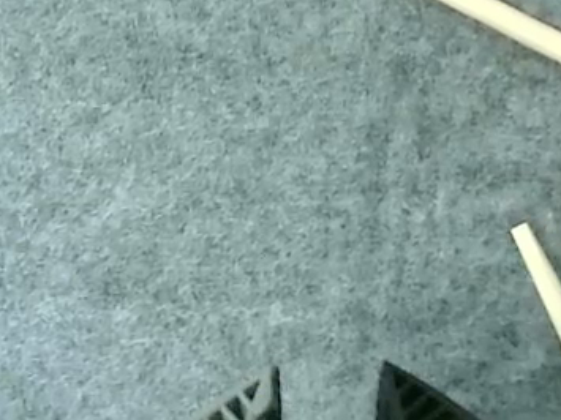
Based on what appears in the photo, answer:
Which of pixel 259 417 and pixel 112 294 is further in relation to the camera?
pixel 112 294

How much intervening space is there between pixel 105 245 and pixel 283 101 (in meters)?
0.057

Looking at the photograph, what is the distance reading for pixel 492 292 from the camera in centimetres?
15.1

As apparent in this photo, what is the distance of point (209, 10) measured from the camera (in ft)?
0.626

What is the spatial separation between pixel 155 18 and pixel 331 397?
10.9 cm

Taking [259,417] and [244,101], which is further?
[244,101]

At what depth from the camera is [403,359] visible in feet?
0.501

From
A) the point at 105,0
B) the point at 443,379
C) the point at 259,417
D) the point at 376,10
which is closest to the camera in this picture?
the point at 259,417

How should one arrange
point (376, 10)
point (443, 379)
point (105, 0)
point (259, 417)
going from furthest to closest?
point (105, 0) → point (376, 10) → point (443, 379) → point (259, 417)

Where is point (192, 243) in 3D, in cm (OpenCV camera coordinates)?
(-2.1, 0.8, 17.6)

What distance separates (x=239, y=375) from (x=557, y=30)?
10.7 centimetres

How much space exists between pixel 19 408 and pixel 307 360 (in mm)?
75

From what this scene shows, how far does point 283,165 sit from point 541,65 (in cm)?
6.3

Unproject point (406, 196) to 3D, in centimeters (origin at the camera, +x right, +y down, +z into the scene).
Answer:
(2.9, -0.3, 16.2)

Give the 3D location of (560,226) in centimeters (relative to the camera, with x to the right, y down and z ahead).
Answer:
(6.0, 0.3, 15.0)

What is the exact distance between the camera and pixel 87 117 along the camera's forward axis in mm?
194

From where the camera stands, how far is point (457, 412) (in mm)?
111

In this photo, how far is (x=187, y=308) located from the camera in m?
0.172

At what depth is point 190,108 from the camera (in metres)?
0.186

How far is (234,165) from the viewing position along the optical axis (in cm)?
17.8

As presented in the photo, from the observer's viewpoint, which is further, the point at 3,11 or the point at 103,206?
the point at 3,11

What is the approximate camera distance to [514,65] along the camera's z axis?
162mm

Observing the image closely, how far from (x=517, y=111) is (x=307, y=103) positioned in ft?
0.162
